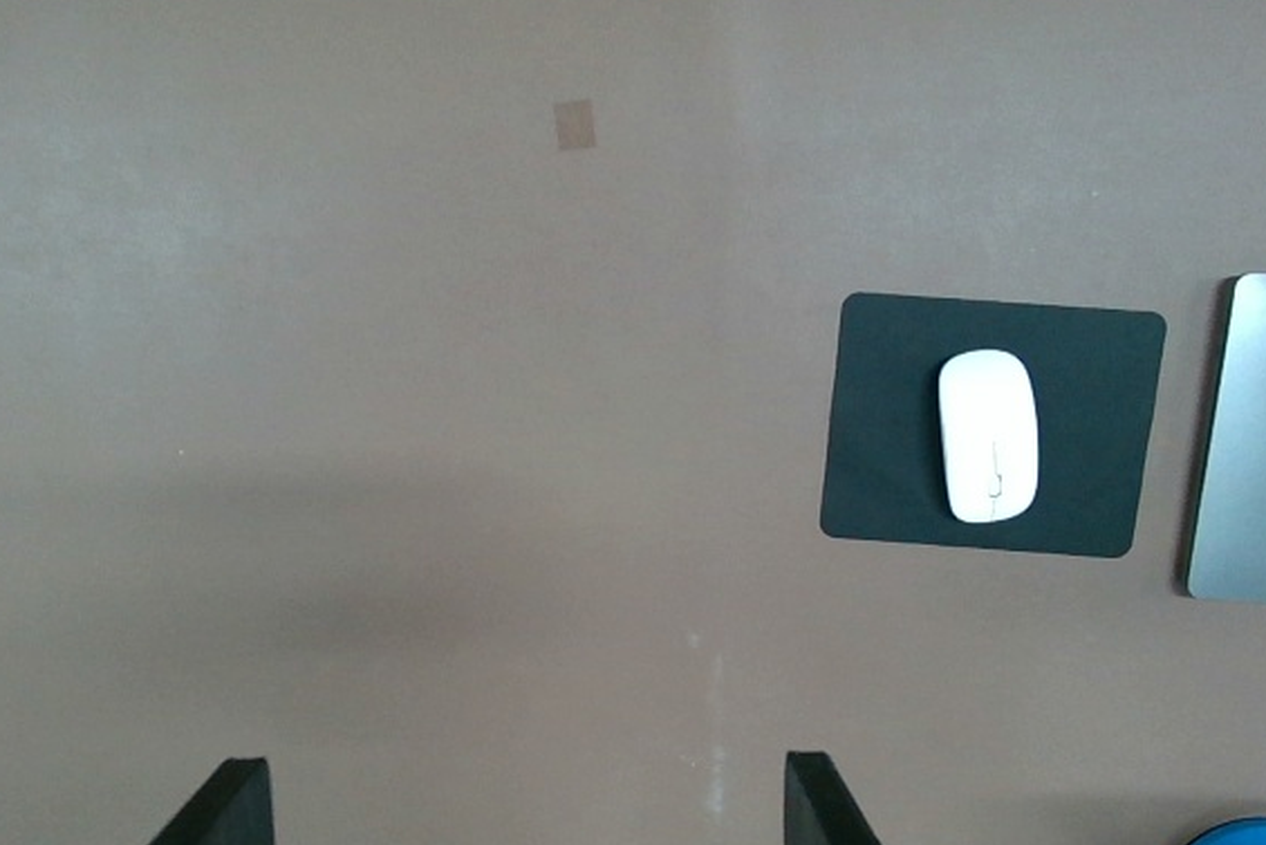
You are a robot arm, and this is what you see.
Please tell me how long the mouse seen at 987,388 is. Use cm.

11.1cm.

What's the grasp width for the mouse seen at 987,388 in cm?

6.0cm.

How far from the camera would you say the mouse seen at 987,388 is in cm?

54.5cm.

